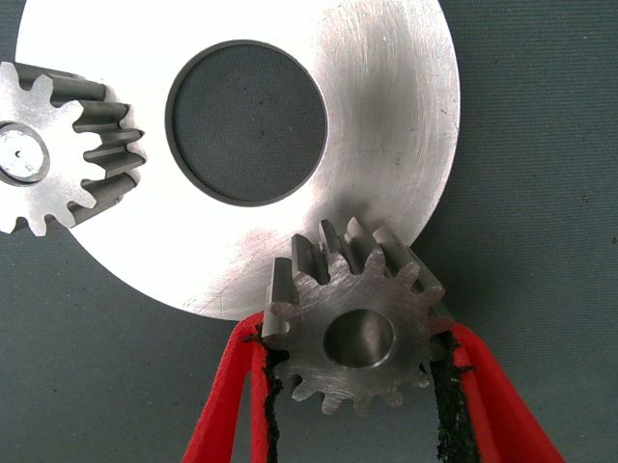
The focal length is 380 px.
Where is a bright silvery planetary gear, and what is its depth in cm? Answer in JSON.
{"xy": [354, 328], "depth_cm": 8.5}
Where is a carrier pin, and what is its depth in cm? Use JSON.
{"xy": [21, 155], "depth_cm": 9.4}
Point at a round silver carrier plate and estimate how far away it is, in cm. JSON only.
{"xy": [378, 126], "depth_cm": 12.3}
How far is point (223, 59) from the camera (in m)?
0.117
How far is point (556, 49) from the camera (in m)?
0.126
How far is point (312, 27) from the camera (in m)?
0.113
